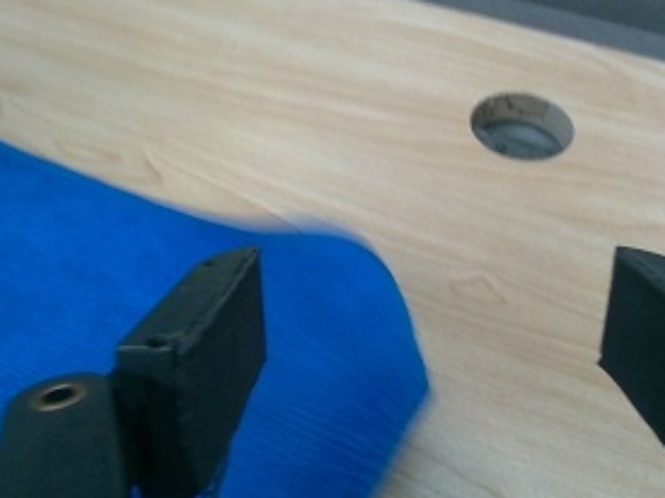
Estimate how far from the lens the surface at (516, 59) is. -> about 27.8 centimeters
distance from camera to the surface at (656, 131)? -> about 23.7 centimeters
the surface at (332, 267) vs the surface at (407, 165), which is further away -> the surface at (407, 165)
I wonder if the surface at (385, 199) is further away from the camera than the surface at (610, 18). (Y/N) -> N
From this vantage point, how far off is the surface at (206, 78)? -> about 28.4 centimeters
